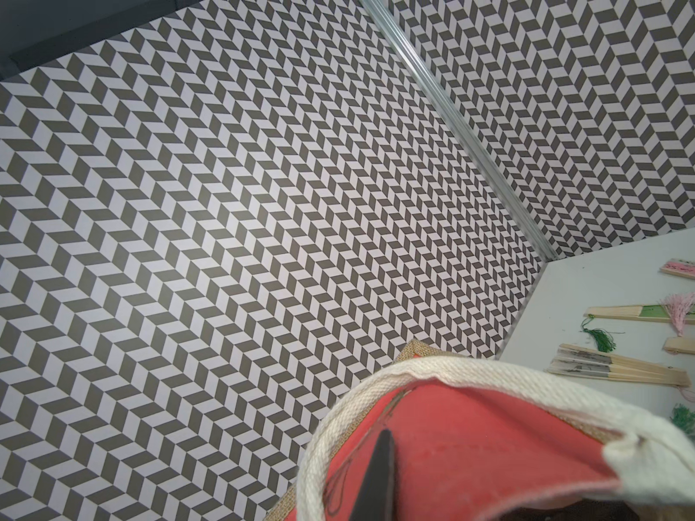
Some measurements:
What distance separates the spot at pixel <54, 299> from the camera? Around 44.4 cm.
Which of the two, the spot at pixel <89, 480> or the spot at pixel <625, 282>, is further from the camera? The spot at pixel <625, 282>, it's more distant.
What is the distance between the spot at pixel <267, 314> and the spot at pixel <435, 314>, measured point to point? Best guess: 37.2 cm.
